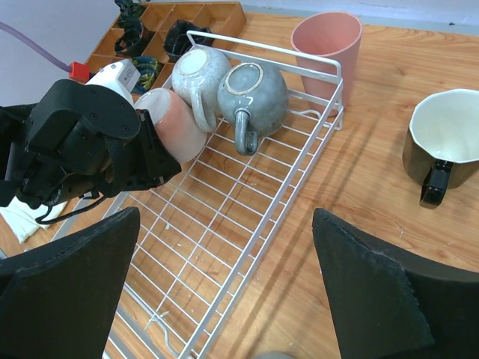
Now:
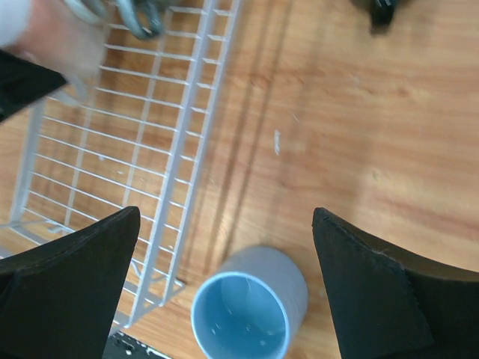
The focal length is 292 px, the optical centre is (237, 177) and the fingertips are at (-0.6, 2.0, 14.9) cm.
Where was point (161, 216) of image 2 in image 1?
[215, 301]
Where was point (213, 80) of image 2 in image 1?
[288, 199]
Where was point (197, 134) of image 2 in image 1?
[264, 239]
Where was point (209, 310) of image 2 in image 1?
out of view
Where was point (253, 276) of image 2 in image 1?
out of view
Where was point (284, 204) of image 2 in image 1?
[317, 321]
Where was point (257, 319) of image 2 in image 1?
out of view
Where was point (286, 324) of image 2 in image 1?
out of view
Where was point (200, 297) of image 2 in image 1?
out of view
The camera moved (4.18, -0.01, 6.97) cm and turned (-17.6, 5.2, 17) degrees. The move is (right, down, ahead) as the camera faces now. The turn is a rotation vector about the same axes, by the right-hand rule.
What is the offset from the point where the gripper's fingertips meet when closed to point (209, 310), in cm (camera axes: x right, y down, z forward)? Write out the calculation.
Same point in image 1: out of view, so can't triangulate
Depth by eye ≈ 29.3 cm
Right of the camera = (x - centre x) · depth / focal length = (209 - 237) · 29.3 / 292 = -2.8 cm
Down from the camera = (y - centre y) · depth / focal length = (310 - 177) · 29.3 / 292 = 13.3 cm
From the fingertips = (right, down, depth) - fingertips = (-2.8, 13.3, 29.3) - (-0.6, 2.0, 14.9) = (-2.2, 11.3, 14.4) cm
Between the fingers? no
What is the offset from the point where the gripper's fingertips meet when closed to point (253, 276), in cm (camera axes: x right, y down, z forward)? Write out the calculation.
Same point in image 1: out of view, so can't triangulate
Depth by eye ≈ 24.8 cm
Right of the camera = (x - centre x) · depth / focal length = (253 - 237) · 24.8 / 292 = 1.4 cm
Down from the camera = (y - centre y) · depth / focal length = (276 - 177) · 24.8 / 292 = 8.4 cm
From the fingertips = (right, down, depth) - fingertips = (1.4, 8.4, 24.8) - (-0.6, 2.0, 14.9) = (2.0, 6.4, 9.9) cm
Between the fingers? no
